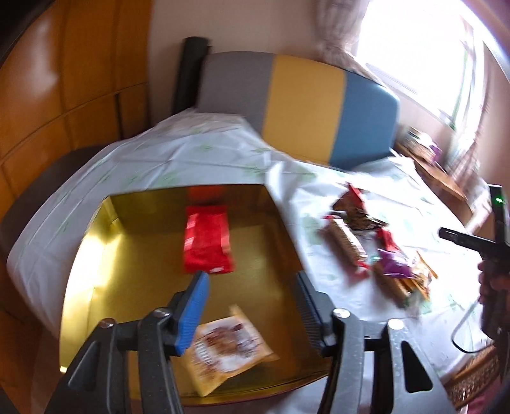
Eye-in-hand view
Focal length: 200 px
<question>Would the robot find the red snack packet @ 207,244 narrow enough for its fingers, which open to 30 millimeters? True or false?</question>
<answer>False</answer>
<question>The yellow-edged cracker packet @ 228,347 is the destination. Which way should the long cereal bar be pushed: left or right?</question>
<answer>Left</answer>
<question>In the photo, does the long cereal bar lie right or left of the gold tin @ 96,242?</question>
<answer>Right</answer>
<question>So to get the yellow-edged cracker packet @ 228,347 to the red snack packet @ 207,244, are we moving it closer to the camera or farther from the camera?</question>
<answer>Farther</answer>
<question>If the long cereal bar is your reference, is the yellow-edged cracker packet @ 228,347 up or down in this image?</question>
<answer>Down</answer>
<question>Looking at the picture, would you say the red snack packet @ 207,244 is left or right of the long cereal bar?</question>
<answer>Left</answer>
<question>which way would the purple packet @ 395,266 have to go, left or right, to be in the middle of the frame horizontally?</question>
<answer>Left</answer>
<question>In the image, is the yellow-edged cracker packet @ 228,347 down or up with respect to the purple packet @ 395,266?</question>
<answer>Down</answer>
